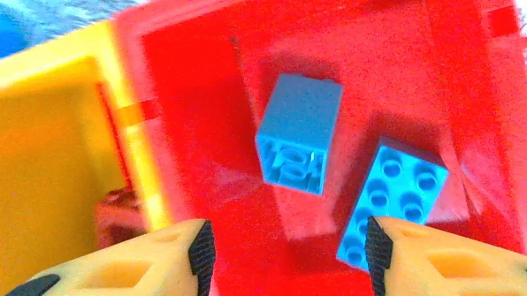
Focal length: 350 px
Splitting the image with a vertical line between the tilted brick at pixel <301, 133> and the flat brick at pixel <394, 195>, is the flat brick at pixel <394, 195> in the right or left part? right
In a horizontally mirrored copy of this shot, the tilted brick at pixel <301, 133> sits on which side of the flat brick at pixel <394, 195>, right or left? right
